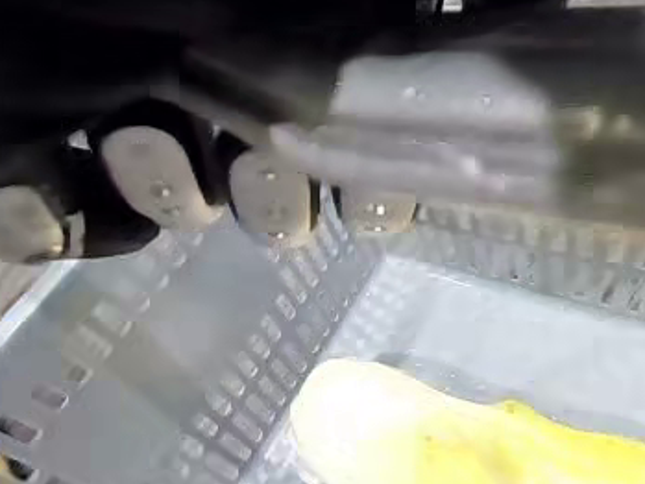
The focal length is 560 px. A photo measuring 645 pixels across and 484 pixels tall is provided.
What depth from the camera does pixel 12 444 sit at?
0.614 ft

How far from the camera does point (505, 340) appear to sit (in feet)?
1.010

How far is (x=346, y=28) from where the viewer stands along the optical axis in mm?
62

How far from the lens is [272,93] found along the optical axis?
0.062 metres

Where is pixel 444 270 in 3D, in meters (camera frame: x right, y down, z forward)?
(0.075, 0.018, 0.350)

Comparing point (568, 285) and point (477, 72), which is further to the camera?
point (568, 285)

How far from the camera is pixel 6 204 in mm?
80

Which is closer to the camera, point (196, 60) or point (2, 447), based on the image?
point (196, 60)

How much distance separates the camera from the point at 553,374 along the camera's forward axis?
0.945 feet

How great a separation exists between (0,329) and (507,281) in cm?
25.9

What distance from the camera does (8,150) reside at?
68 millimetres

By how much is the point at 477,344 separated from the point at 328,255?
9.6 centimetres

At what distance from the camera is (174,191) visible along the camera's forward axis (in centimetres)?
8.9

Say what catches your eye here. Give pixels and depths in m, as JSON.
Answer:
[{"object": "handle", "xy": [596, 132], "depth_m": 0.048}]

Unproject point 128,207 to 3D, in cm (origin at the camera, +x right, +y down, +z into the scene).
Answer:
(-3.4, -0.6, 9.5)

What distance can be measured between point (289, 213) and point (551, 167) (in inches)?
1.95

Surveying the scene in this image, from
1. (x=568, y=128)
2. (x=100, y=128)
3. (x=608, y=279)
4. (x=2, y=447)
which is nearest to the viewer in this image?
(x=568, y=128)

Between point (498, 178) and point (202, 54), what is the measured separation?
3.5cm
